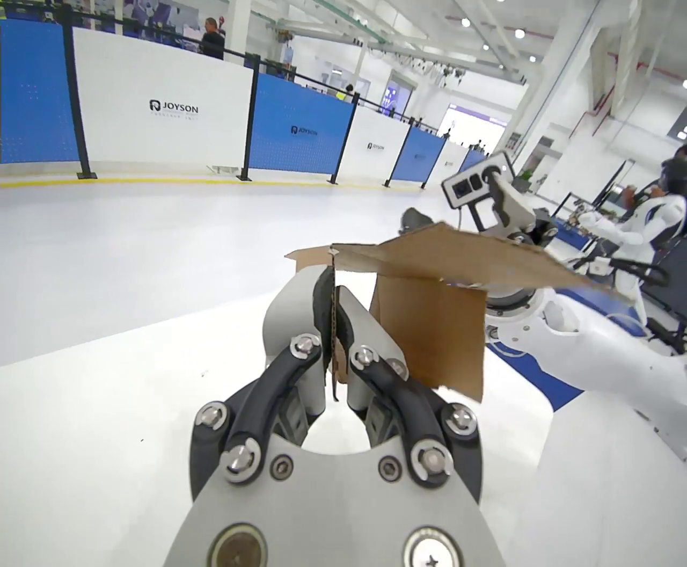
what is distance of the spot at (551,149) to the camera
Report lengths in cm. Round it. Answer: 604 cm
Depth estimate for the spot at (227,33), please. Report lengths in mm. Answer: 2142 mm
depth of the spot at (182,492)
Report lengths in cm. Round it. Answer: 28 cm
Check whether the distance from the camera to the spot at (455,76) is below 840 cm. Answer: Yep
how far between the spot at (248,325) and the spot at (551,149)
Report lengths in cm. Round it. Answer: 864 cm
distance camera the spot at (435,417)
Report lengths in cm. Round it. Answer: 7 cm
